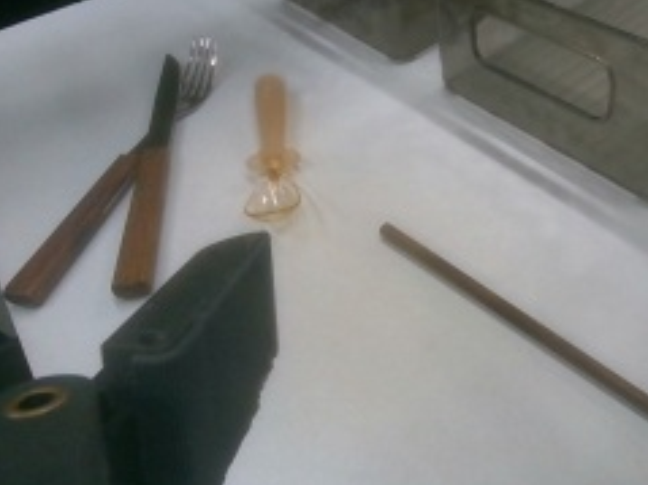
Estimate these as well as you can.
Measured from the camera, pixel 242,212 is 30.0 cm away.
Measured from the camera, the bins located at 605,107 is 23.2 cm away.
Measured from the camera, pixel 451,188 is 27.8 cm away.
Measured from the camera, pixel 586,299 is 22.0 cm away.
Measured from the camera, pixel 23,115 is 40.8 cm away.
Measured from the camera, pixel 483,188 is 27.3 cm away.
